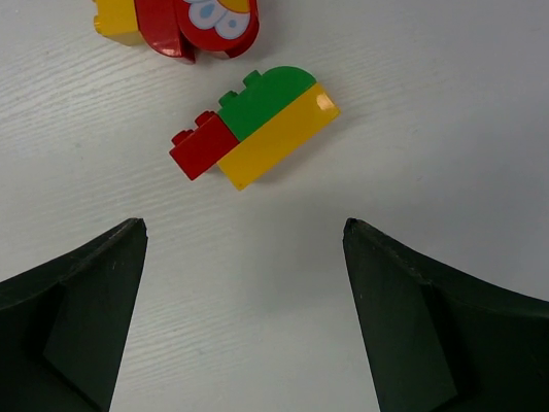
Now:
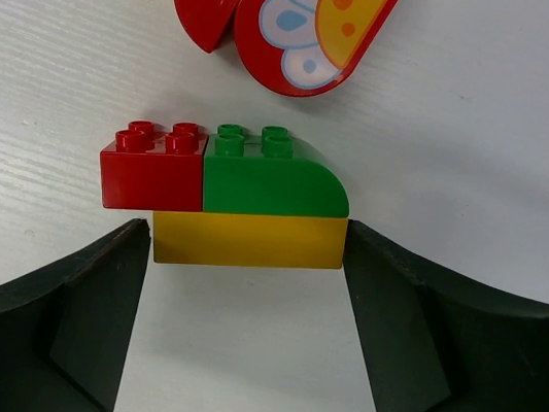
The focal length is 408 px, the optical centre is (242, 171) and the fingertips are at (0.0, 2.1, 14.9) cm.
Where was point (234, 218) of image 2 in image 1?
[257, 133]
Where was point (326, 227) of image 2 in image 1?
[309, 96]
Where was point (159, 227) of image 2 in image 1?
[224, 171]
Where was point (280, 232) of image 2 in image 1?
[287, 122]
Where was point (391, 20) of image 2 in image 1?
out of view
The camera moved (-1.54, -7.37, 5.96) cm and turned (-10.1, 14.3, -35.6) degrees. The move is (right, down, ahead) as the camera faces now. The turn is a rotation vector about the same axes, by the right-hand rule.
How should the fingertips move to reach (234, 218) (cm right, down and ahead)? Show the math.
Match in image 1: (257, 133)
Lens distortion: small
Corrected for the turn = (257, 133) rotated by (10.1, -14.3, 35.6) degrees = (202, 47)
Parallax in y = 47 − 218 = -171 px
Pixels from centre = 47 − 171 = -124 px
Depth = (focal length × move down − pixels from centre × move ahead) / parallax = (408 × (-7.37) − (-124) × 5.96) / (-171) = (-3006.96 − (-739.04)) / (-171) = -2267.92 / (-171) = 13.3 cm
Right of the camera = (x − centre x) × depth / focal length = (234 − 242) × 13.3 / 408 = -0.3 cm
Down from the camera = (y − centre y) × depth / focal length = (218 − 171) × 13.3 / 408 = 1.5 cm
Offset = (right, down, depth) − fingertips = (-0.3, 1.5, 13.3) − (0.0, 2.1, 14.9) = (-0.3, -0.6, -1.6) cm
Between the fingers? maybe
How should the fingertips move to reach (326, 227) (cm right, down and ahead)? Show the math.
Match in image 1: (309, 96)
Lens distortion: small
Corrected for the turn = (309, 96) rotated by (10.1, -14.3, 35.6) degrees = (267, 50)
Parallax in y = 50 − 227 = -177 px
Pixels from centre = 50 − 171 = -121 px
Depth = (focal length × move down − pixels from centre × move ahead) / parallax = (408 × (-7.37) − (-121) × 5.96) / (-177) = (-3006.96 − (-721.16)) / (-177) = -2285.8 / (-177) = 12.9 cm
Right of the camera = (x − centre x) × depth / focal length = (326 − 242) × 12.9 / 408 = 2.7 cm
Down from the camera = (y − centre y) × depth / focal length = (227 − 171) × 12.9 / 408 = 1.8 cm
Offset = (right, down, depth) − fingertips = (2.7, 1.8, 12.9) − (0.0, 2.1, 14.9) = (2.7, -0.3, -2.0) cm
Between the fingers? maybe
